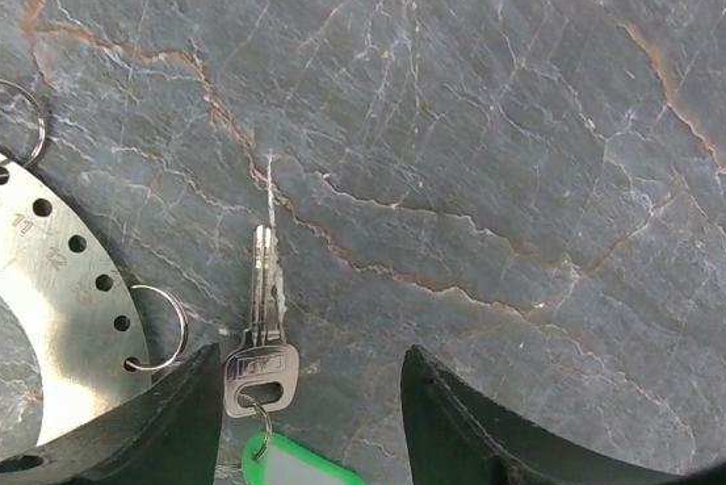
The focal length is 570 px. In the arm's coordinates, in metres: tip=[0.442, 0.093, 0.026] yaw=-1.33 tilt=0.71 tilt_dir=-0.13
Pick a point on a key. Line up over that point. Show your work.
Key: pixel (264, 363)
Where the gripper would land: (295, 337)
Error right in the picture ~ -0.010 m
Error up in the picture ~ -0.005 m
Picture right, in the arm's axes = (cos(yaw), sin(yaw)) = (cos(-1.33), sin(-1.33)) = (0.238, -0.971)
Picture up, in the arm's axes = (-sin(yaw), cos(yaw)) = (0.971, 0.238)
Move = error right * picture right + error up * picture up = -0.010 * (0.238, -0.971) + (-0.005) * (0.971, 0.238) = (-0.007, 0.009) m
Target = tip + move = (0.442, 0.093) + (-0.007, 0.009) = (0.435, 0.102) m
Length of the move = sqrt((-0.007)**2 + 0.009**2) = 0.011 m
Lined up to begin with (within 0.02 m)? 0.011 < 0.02, so yes
